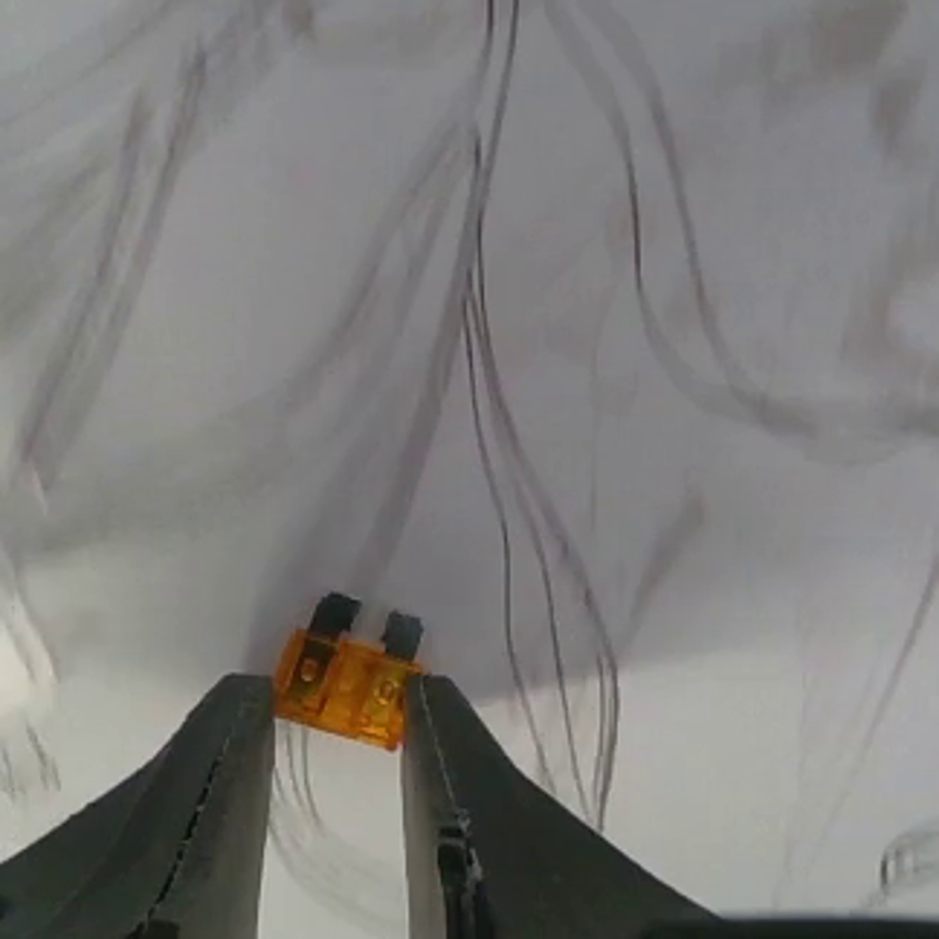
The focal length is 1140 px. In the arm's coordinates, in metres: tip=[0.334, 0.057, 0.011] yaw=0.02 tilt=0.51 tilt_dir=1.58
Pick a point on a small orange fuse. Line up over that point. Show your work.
Small orange fuse: pixel (334, 682)
Going straight down, the gripper lands at: (304, 703)
Error right in the picture: about 0.004 m
Error up in the picture: about 0.004 m
Picture right, in the arm's axes = (cos(yaw), sin(yaw)) = (cos(0.02), sin(0.02)) = (1.000, 0.020)
Picture up, in the arm's axes = (-sin(yaw), cos(yaw)) = (-0.020, 1.000)
Move = error right * picture right + error up * picture up = 0.004 * (1.000, 0.020) + 0.004 * (-0.020, 1.000) = (0.004, 0.004) m
Goal = tip + move = (0.334, 0.057) + (0.004, 0.004) = (0.338, 0.061) m
Length of the move = sqrt(0.004^2 + 0.004^2) = 0.006 m
Already lined up (within 0.02 m)? 0.006 < 0.02, so yes
